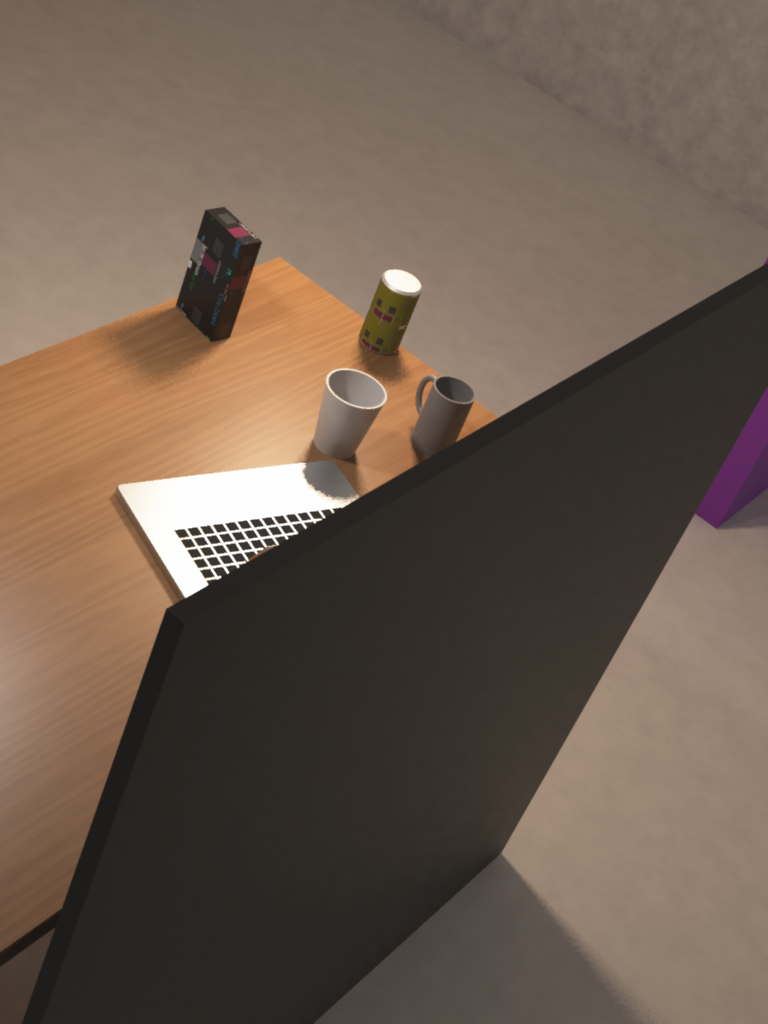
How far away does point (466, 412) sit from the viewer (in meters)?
2.65

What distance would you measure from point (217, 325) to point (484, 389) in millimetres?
1647

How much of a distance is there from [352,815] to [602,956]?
1.05 m

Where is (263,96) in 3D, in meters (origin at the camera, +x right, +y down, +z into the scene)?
(-0.336, -1.157, 5.046)

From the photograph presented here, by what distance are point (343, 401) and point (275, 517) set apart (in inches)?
8.14

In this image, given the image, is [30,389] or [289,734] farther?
[30,389]

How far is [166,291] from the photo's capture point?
13.641 feet

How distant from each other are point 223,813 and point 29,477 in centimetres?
74.7

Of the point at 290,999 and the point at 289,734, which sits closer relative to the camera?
the point at 289,734

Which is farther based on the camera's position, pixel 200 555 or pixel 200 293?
pixel 200 293

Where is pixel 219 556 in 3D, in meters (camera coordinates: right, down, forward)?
(-0.213, 0.058, 2.345)

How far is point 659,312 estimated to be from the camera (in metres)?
4.85

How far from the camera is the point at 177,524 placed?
7.767 ft

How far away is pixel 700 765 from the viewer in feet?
11.55

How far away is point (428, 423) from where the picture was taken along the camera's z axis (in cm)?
266.0

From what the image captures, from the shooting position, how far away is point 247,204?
4572mm

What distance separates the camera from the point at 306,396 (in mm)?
2701
